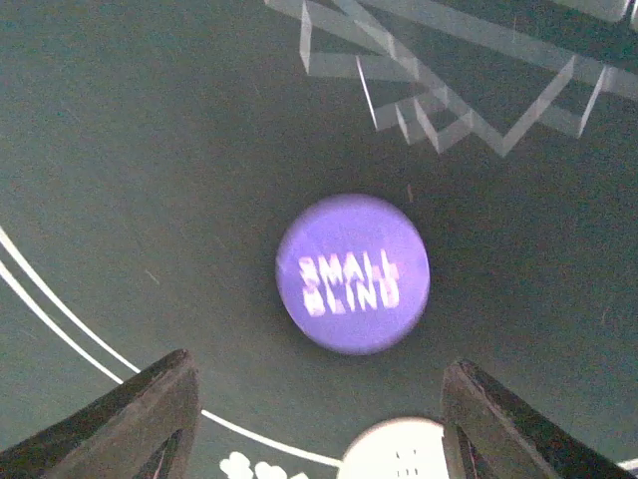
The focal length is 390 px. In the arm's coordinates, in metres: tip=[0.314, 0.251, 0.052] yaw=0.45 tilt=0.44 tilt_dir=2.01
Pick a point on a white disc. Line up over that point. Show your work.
White disc: at (399, 452)
Spot straight below the gripper: (324, 346)
Error right in the picture ~ 0.024 m
Error up in the picture ~ -0.035 m
Picture right, in the arm's axes = (cos(yaw), sin(yaw)) = (cos(0.45), sin(0.45)) = (0.900, 0.435)
Picture up, in the arm's axes = (-sin(yaw), cos(yaw)) = (-0.435, 0.900)
Move = error right * picture right + error up * picture up = 0.024 * (0.900, 0.435) + (-0.035) * (-0.435, 0.900) = (0.037, -0.021) m
Goal = tip + move = (0.314, 0.251) + (0.037, -0.021) = (0.351, 0.230) m
Length of the move = sqrt(0.037**2 + (-0.021)**2) = 0.043 m
Lined up to begin with (within 0.02 m)? 0.043 >= 0.02, so no
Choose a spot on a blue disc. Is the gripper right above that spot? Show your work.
Blue disc: at (351, 272)
Spot straight below the gripper: (324, 346)
Error right in the picture ~ 0.008 m
Error up in the picture ~ 0.024 m
Picture right, in the arm's axes = (cos(yaw), sin(yaw)) = (cos(0.45), sin(0.45)) = (0.900, 0.435)
Picture up, in the arm's axes = (-sin(yaw), cos(yaw)) = (-0.435, 0.900)
Move = error right * picture right + error up * picture up = 0.008 * (0.900, 0.435) + 0.024 * (-0.435, 0.900) = (-0.003, 0.025) m
Goal = tip + move = (0.314, 0.251) + (-0.003, 0.025) = (0.311, 0.276) m
Length of the move = sqrt((-0.003)**2 + 0.025**2) = 0.025 m
Lined up (within 0.02 m)? 0.025 >= 0.02, so no
